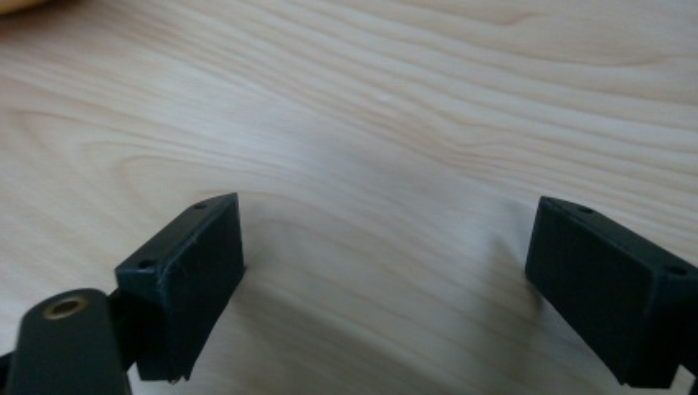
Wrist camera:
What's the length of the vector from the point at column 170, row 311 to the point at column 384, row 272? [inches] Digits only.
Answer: 2.3
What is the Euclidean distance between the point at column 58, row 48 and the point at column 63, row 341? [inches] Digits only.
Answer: 5.4
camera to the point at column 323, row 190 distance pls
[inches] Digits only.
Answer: 4.4
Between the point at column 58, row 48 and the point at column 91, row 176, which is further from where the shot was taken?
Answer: point at column 58, row 48
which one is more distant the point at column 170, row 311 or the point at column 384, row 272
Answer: point at column 384, row 272
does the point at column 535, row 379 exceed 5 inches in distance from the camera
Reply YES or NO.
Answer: NO
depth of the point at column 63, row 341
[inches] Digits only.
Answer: 2.0
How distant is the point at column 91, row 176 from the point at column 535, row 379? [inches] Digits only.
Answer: 5.6
